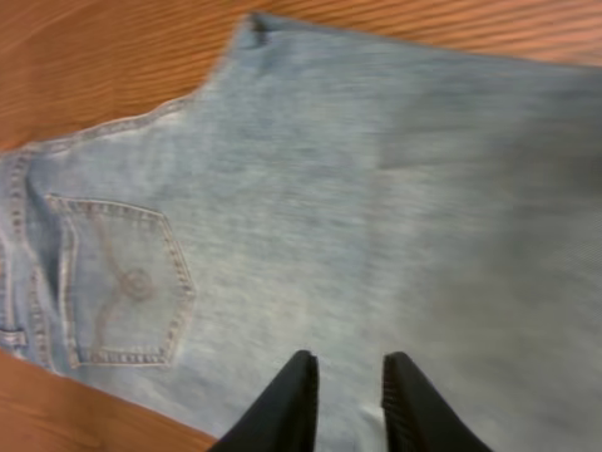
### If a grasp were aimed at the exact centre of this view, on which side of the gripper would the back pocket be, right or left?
Left.

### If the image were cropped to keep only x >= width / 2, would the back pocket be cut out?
Yes.

